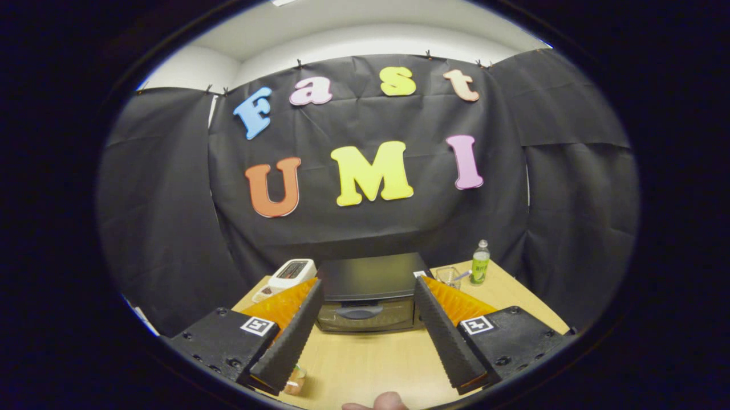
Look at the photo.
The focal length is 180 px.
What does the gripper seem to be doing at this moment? Facing a table, holding nothing
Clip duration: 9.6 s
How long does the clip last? 9.6 s
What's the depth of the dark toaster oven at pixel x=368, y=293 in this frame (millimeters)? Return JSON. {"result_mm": 379}
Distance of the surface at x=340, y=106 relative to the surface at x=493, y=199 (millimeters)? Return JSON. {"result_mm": 906}
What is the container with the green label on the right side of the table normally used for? Holding a drink
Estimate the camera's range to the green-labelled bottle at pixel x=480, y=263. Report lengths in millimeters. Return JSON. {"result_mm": 509}
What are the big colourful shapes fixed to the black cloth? Letters of the alphabet
